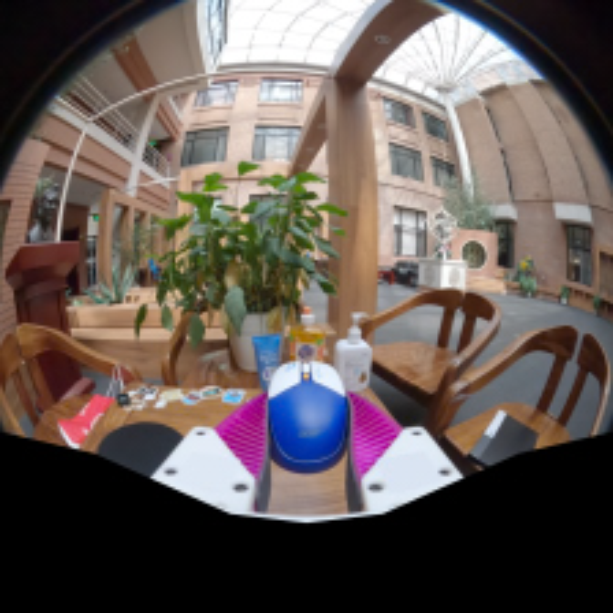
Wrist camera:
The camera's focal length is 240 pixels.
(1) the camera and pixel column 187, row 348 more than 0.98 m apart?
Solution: Yes.
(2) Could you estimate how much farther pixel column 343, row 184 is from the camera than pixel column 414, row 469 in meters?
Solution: 1.47 m behind.
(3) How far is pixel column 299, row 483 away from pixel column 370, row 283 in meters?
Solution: Looks like 1.52 m.
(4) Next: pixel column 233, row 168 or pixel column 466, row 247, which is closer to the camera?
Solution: That's pixel column 233, row 168.
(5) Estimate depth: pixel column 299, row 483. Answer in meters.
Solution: 0.30 m, roughly.
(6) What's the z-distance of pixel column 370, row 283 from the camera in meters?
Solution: Its depth is about 1.68 m.
